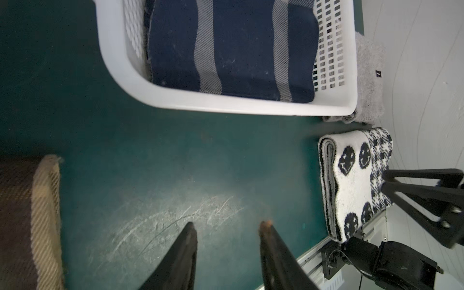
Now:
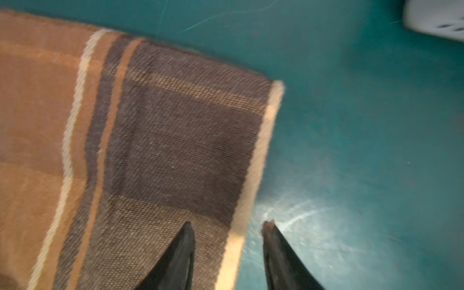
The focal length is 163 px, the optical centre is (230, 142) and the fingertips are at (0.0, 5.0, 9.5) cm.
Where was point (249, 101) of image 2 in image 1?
[8, 191]
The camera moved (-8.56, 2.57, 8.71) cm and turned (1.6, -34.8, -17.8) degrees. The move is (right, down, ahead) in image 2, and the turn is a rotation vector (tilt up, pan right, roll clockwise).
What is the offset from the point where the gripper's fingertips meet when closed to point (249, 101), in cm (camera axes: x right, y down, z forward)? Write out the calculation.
Same point in image 1: (8, 191)
Lens distortion: small
Without the rotation = (8, 191) rotated by (-1.6, 34.8, 17.8) degrees = (170, 144)
Disparity in x = 170 - 249 = -79 px
Pixels from centre = 170 - 230 = -60 px
Depth = (focal length * move right - pixels from centre * move ahead) / disparity = (163 * (-8.56) - (-60) * 8.71) / (-79) = (-1395.28 - (-522.6)) / (-79) = -872.68 / (-79) = 11.0 cm
Right of the camera: about 1.3 cm
Down from the camera: about -2.6 cm
Offset = (right, down, depth) - fingertips = (1.3, -2.6, 11.0) - (0.0, 5.0, 9.5) = (1.3, -7.6, 1.5) cm
If I closed now, would that point be between the fingertips? no
